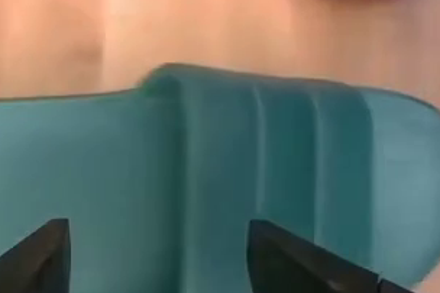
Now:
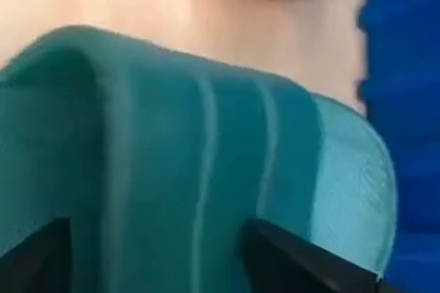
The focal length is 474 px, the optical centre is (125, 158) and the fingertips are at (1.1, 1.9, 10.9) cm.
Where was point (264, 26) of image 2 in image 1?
[360, 27]
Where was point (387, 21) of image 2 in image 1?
out of view
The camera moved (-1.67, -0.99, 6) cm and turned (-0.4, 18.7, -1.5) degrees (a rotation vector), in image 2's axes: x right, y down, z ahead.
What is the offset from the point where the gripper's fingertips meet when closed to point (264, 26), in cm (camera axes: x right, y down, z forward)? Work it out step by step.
Match in image 1: (360, 27)
Lens distortion: small
Without the rotation = (360, 27) rotated by (0.4, -18.7, 1.5) degrees = (192, 40)
Parallax in x = 192 − 264 = -72 px
Pixels from centre = 192 − 125 = 67 px
Depth = (focal length × move right − pixels from centre × move ahead) / parallax = (474 × (-1.67) − 67 × 6) / (-72) = (-791.58 − 402) / (-72) = -1193.58 / (-72) = 16.6 cm
Right of the camera = (x − centre x) × depth / focal length = (264 − 125) × 16.6 / 474 = 4.9 cm
Down from the camera = (y − centre y) × depth / focal length = (26 − 158) × 16.6 / 474 = -4.6 cm
Offset = (right, down, depth) − fingertips = (4.9, -4.6, 16.6) − (1.1, 1.9, 10.9) = (3.8, -6.5, 5.7) cm
Would closing now pinch that exact spot? no
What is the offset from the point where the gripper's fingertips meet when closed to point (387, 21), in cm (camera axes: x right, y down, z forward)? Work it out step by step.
Match in image 1: out of view, so can't triangulate
Depth ≈ 18.0 cm
Right of the camera = (x − centre x) × depth / focal length = (387 − 125) × 18.0 / 474 = 9.9 cm
Down from the camera = (y − centre y) × depth / focal length = (21 − 158) × 18.0 / 474 = -5.2 cm
Offset = (right, down, depth) − fingertips = (9.9, -5.2, 18.0) − (1.1, 1.9, 10.9) = (8.8, -7.1, 7.1) cm
Would closing now pinch that exact spot? no
